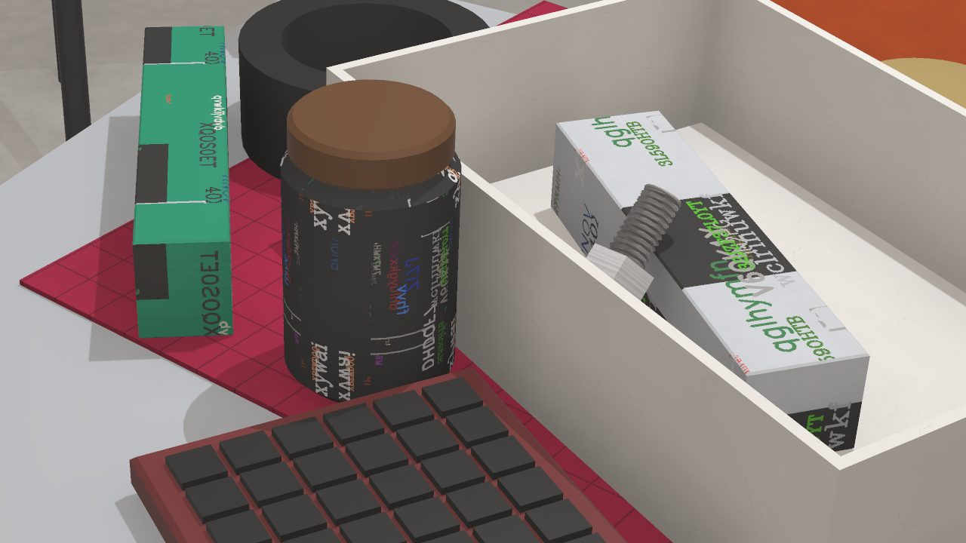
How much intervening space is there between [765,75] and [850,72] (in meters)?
0.055

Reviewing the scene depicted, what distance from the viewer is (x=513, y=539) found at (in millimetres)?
614

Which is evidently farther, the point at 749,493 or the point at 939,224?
the point at 939,224

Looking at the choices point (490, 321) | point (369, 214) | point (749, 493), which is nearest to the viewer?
point (749, 493)

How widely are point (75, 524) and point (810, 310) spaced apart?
26.5cm

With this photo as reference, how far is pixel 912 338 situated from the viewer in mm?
746

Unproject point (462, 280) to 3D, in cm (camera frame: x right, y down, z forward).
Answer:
(-0.8, 0.3, 71.7)

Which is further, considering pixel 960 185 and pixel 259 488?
pixel 960 185

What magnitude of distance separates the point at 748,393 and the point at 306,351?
17.8 centimetres

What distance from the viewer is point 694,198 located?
2.459 feet

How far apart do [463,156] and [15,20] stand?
1.888 m

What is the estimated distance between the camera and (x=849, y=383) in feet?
2.186

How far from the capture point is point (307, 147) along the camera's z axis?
649 millimetres

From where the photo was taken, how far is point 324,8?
87.9 centimetres

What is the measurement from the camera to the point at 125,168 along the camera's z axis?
848 mm

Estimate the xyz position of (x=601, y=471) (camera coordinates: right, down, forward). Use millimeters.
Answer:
(41, 69, 668)

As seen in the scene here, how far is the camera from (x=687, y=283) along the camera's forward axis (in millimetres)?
697

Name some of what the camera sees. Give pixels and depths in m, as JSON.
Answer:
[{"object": "jar", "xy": [369, 237], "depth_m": 0.655}, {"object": "bolt", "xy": [637, 240], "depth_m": 0.708}]
